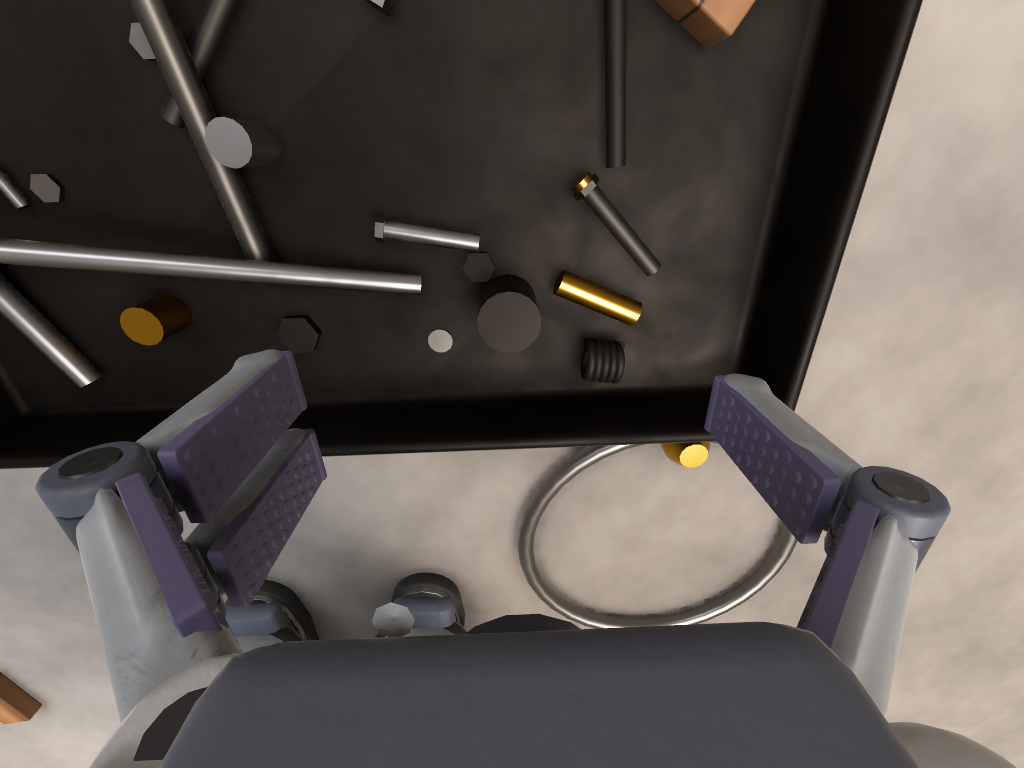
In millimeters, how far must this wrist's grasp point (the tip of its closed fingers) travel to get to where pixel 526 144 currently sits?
204

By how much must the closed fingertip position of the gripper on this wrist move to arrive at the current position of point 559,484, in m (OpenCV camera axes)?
(0.042, 0.080, 0.249)

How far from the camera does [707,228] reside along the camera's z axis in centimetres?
29.2

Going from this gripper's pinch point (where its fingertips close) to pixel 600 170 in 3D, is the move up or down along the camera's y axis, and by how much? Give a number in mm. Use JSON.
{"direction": "up", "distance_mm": 142}

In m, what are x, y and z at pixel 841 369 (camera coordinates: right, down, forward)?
(0.268, -0.012, 0.354)

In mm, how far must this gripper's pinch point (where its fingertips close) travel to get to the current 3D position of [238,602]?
82

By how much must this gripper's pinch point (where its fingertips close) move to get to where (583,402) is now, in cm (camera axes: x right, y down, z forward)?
(5.5, 0.7, 20.2)

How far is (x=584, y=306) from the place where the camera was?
0.300 metres

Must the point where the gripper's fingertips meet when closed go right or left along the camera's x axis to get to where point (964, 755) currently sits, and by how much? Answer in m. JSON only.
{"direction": "right", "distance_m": 0.036}

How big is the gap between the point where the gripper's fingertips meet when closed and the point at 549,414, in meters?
0.191

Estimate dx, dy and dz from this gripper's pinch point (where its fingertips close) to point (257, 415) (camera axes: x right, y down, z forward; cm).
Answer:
(-6.1, 0.0, -2.8)

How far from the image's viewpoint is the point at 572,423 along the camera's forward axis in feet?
1.013

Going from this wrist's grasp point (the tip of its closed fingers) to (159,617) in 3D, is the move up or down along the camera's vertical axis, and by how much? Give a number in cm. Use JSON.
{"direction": "down", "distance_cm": 2.0}

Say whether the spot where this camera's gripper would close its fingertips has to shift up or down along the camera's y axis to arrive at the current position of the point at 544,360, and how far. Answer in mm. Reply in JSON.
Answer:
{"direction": "up", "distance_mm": 26}

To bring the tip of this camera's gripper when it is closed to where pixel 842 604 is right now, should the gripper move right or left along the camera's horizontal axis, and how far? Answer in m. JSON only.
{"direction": "right", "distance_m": 0.048}

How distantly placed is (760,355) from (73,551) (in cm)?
64.1

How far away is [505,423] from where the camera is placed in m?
0.311

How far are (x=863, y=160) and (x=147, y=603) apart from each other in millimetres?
312

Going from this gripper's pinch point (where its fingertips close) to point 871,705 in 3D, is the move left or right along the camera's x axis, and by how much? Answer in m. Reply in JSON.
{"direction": "right", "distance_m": 0.016}

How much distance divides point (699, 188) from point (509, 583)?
15.82 inches
